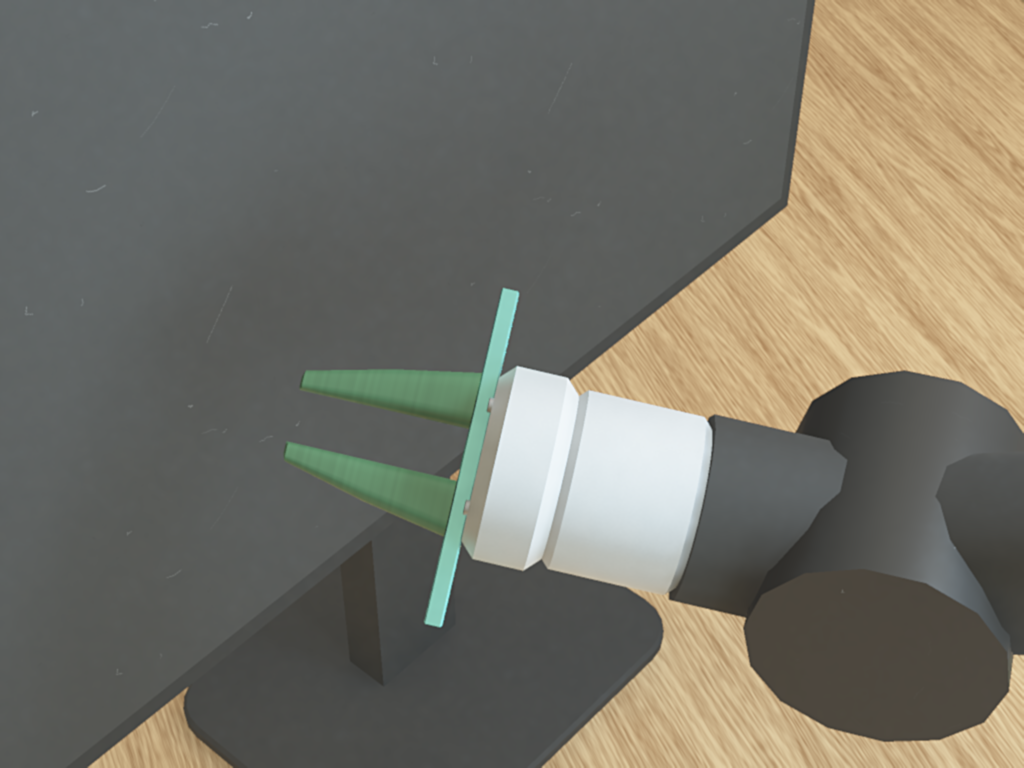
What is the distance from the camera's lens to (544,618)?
37.92 inches

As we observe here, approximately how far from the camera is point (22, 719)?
691 mm

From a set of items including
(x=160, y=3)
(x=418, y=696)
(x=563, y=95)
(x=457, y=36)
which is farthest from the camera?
(x=418, y=696)

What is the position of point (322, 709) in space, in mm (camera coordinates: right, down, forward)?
(-98, 168, 920)

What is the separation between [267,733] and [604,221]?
0.31 m

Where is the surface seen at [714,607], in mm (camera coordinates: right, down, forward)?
(67, 74, 588)

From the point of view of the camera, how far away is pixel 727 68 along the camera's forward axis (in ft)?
2.88

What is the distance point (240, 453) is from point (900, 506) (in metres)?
0.28

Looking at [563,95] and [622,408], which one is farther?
[563,95]

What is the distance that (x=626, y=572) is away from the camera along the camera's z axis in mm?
582

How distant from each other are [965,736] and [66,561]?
48.8cm

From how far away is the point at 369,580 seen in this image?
875 millimetres

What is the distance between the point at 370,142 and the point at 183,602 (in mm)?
206

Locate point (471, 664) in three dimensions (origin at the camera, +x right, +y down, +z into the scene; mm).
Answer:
(-21, 148, 941)

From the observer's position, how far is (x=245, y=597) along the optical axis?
2.530ft

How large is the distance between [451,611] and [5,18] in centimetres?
49.6

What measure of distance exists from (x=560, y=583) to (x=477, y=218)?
281 mm

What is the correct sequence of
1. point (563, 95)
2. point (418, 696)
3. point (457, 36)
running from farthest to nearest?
point (418, 696)
point (563, 95)
point (457, 36)

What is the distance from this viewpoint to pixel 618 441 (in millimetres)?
575

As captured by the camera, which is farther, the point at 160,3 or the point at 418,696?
the point at 418,696

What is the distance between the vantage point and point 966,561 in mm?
551

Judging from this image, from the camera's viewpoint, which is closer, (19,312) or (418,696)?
(19,312)

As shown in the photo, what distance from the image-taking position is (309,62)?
0.64 meters
